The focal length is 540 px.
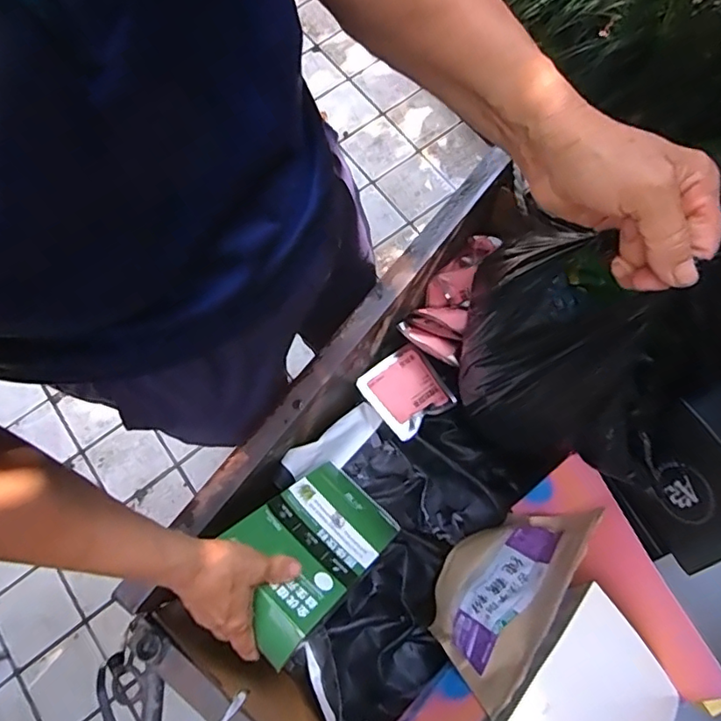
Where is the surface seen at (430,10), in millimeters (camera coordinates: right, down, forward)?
(41, -205, 305)

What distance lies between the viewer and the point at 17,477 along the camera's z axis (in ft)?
1.132

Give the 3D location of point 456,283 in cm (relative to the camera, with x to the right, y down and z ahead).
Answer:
(13.3, -10.6, 73.0)

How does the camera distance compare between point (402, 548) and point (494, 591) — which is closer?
point (494, 591)

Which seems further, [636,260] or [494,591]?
[494,591]

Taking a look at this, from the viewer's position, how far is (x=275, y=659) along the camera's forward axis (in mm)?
519

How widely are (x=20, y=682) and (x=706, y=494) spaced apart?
1.322m

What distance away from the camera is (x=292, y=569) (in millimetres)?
523

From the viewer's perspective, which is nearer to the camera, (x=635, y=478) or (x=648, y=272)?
(x=648, y=272)

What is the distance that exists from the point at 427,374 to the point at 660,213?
0.482 meters

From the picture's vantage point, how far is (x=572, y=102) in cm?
28.7

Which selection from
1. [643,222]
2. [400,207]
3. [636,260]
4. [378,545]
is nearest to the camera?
[643,222]

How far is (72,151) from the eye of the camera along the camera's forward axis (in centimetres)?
20.5

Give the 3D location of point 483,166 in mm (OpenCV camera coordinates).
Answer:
(146, -229, 623)

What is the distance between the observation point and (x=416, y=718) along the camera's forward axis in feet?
1.618

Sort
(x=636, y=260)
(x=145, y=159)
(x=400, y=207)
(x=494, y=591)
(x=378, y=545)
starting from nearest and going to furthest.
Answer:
(x=145, y=159)
(x=636, y=260)
(x=494, y=591)
(x=378, y=545)
(x=400, y=207)

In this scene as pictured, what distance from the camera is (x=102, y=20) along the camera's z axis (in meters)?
0.184

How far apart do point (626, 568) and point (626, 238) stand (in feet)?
1.034

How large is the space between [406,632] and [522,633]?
190 mm

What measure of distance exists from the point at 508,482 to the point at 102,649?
96.0 cm

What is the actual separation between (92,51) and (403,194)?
1337 mm

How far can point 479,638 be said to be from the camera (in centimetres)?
50.5

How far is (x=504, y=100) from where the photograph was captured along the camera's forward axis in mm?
302
